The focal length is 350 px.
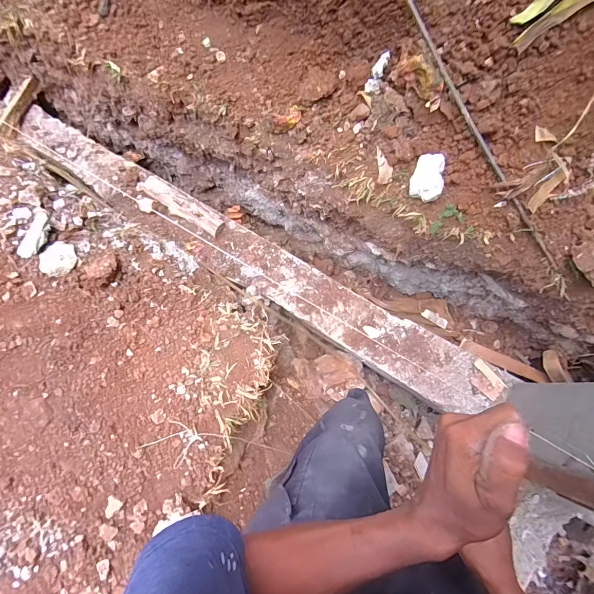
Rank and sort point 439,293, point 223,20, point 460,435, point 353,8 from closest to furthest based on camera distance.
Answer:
point 460,435 < point 353,8 < point 223,20 < point 439,293

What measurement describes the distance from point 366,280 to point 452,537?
945 millimetres

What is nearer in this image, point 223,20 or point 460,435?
point 460,435

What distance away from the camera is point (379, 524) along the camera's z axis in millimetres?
273

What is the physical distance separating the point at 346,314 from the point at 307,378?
0.22m

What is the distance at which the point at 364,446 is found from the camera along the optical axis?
53.9cm

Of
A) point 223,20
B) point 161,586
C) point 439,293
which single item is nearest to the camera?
point 161,586

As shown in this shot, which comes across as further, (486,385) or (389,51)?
(486,385)

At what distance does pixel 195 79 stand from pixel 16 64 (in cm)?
70.0

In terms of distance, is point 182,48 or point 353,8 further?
point 182,48

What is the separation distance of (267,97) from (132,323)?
64.2 cm

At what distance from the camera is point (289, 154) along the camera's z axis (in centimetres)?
87.4

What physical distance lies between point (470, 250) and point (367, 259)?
0.33 m

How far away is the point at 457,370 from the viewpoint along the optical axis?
923 millimetres

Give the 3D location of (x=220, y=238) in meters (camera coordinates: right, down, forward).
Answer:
(-0.233, -0.179, 1.053)

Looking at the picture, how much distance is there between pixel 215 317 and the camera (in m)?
0.79

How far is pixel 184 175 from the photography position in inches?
47.23

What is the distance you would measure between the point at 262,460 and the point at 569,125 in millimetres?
1000

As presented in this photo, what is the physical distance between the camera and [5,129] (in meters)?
1.08

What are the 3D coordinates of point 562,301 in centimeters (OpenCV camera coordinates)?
(61.1, 1.0, 79.9)

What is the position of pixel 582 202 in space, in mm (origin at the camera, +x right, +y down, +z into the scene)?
(566, -187, 687)

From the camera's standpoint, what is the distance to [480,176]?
29.41 inches

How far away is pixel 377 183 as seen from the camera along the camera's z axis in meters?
0.82
